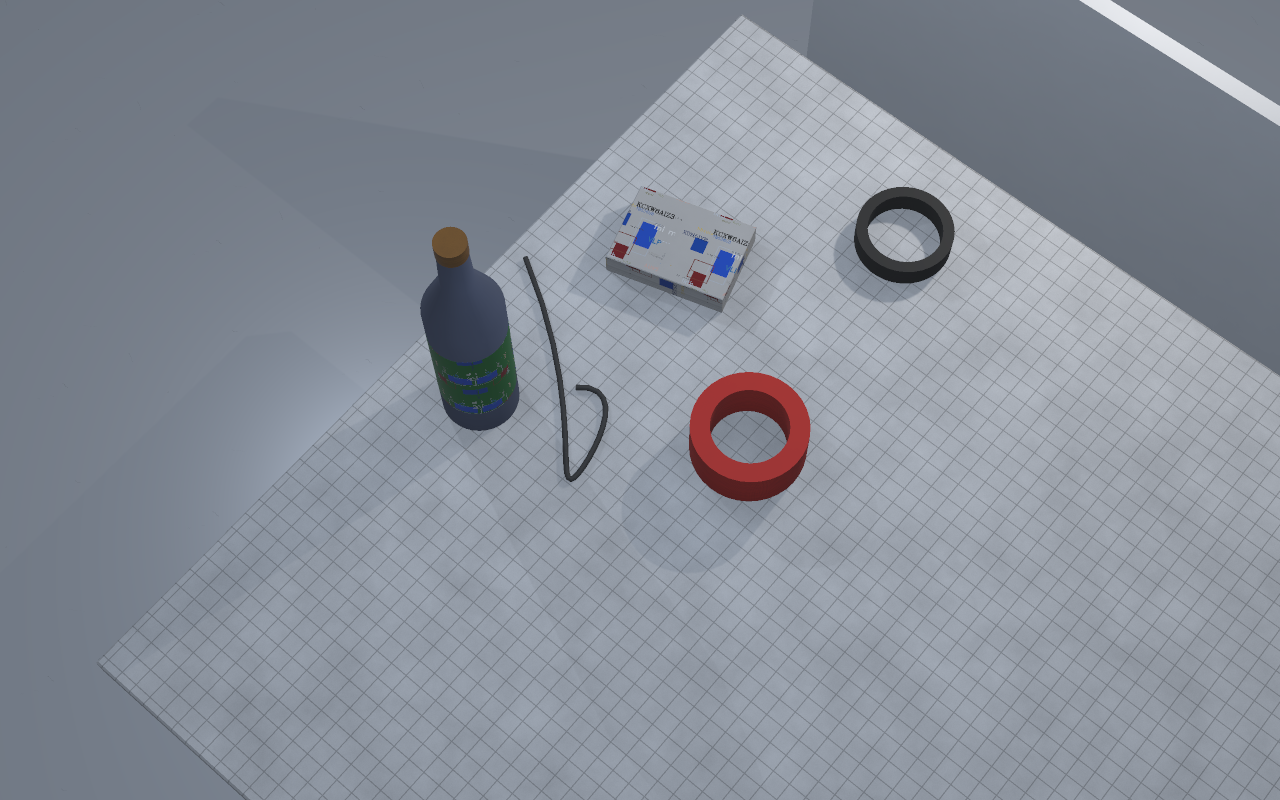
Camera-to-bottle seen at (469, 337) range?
1.65 m.
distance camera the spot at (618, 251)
1.87 m.
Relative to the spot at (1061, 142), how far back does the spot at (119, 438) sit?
0.40 m.
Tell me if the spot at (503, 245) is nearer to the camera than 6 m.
Yes.
